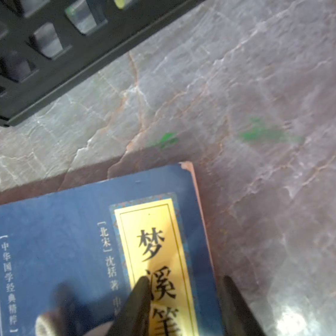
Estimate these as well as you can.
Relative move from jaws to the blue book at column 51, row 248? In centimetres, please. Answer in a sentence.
Expressed in the hand's own frame, the displacement to the blue book at column 51, row 248 is 7.3 cm left, 0.7 cm up and 1.8 cm forward.
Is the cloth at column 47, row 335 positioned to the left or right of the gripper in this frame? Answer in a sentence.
The lateral correction needed for the cloth at column 47, row 335 is to the left.
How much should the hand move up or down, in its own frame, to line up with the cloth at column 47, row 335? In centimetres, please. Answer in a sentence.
In the gripper's frame, the cloth at column 47, row 335 sits relative to its pointing line, up or down, at 1.5 cm down.
